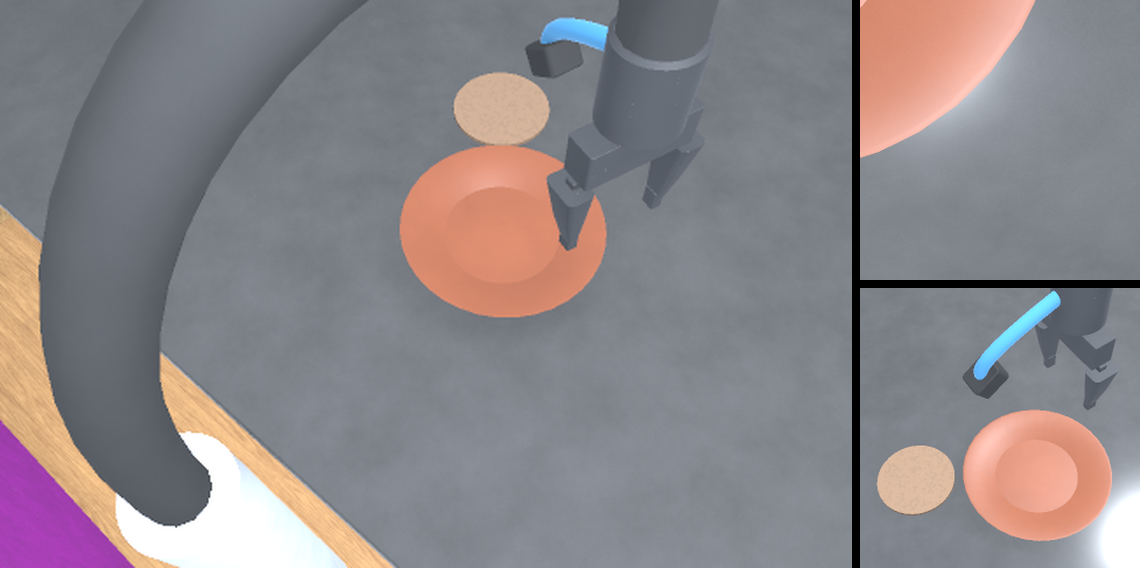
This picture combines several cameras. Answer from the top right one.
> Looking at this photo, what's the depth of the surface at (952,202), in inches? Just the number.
8.1
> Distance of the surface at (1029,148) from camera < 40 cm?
Yes
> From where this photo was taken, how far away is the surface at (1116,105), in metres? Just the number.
0.186
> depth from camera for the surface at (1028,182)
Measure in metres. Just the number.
0.205
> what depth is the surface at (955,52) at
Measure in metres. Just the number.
0.147
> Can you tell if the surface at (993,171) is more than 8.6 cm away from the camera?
Yes
